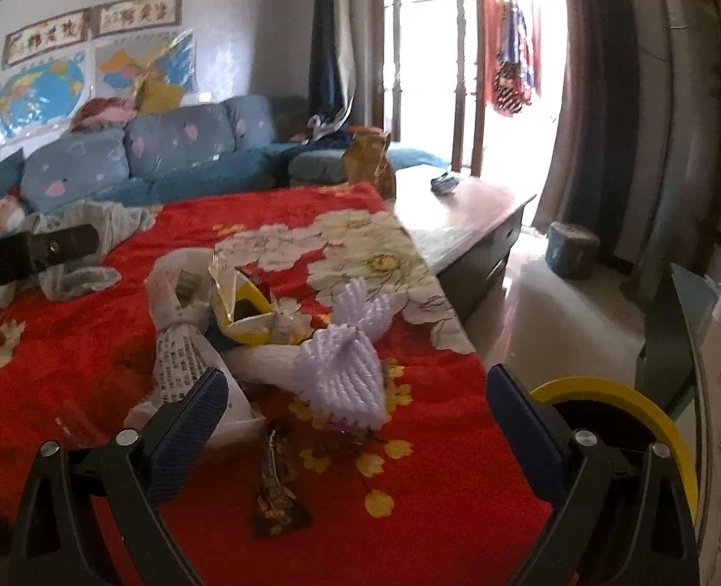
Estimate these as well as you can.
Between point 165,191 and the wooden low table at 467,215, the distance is 68.1 inches.
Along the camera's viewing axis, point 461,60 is 73.9 inches out.
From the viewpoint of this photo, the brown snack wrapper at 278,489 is 6.0 inches away.
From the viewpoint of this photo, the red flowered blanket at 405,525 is 5.6 inches away.
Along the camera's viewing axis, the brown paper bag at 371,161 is 41.8 inches out.
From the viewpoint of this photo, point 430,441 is 7.6 inches away.
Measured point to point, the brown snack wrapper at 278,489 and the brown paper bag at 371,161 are 42.5 inches apart.
